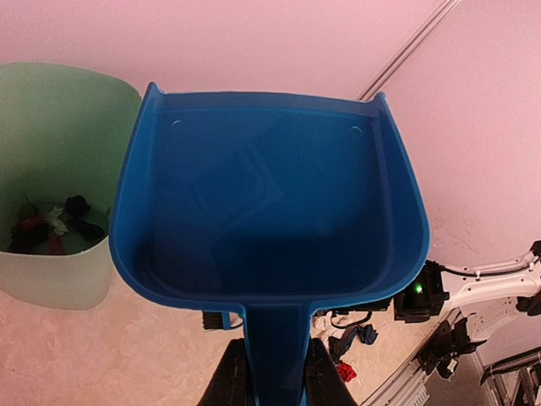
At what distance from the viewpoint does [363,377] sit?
51.5cm

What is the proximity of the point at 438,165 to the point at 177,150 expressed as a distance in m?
0.87

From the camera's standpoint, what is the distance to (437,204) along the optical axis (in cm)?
82.1

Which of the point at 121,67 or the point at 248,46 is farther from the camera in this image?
the point at 248,46

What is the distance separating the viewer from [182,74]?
21.92 inches

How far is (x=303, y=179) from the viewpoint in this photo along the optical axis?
13.1cm

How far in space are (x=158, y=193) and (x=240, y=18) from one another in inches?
20.14

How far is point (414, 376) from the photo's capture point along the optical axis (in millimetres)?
569

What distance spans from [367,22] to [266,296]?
0.77 meters

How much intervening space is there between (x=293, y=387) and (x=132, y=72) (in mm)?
581

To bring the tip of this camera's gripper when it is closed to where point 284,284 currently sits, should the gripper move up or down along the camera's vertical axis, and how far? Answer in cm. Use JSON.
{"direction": "up", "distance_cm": 2.0}

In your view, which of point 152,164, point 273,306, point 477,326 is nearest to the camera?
point 273,306

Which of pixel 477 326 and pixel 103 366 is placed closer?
pixel 103 366

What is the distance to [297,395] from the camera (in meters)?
0.08

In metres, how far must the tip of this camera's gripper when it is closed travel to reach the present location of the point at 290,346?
0.02

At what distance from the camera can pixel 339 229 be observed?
0.401ft

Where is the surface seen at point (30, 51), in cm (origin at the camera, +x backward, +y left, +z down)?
(-32.9, 39.2, -24.8)

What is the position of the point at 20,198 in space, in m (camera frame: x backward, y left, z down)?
(-0.355, 0.395, -0.008)

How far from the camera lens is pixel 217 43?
1.740ft

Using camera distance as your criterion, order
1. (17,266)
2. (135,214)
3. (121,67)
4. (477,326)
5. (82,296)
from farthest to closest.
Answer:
(477,326) → (121,67) → (82,296) → (17,266) → (135,214)

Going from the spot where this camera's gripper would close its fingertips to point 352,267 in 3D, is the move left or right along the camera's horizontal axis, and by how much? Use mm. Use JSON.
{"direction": "right", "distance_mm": 31}

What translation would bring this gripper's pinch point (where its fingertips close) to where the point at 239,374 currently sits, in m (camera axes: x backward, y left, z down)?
(0.022, 0.010, -0.004)

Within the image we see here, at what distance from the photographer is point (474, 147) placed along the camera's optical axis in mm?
698

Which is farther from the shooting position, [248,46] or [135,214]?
[248,46]

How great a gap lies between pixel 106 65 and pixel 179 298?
53.2 centimetres

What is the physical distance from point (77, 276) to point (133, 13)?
1.368ft

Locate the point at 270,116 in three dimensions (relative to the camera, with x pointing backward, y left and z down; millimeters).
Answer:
(-142, 1, -42)
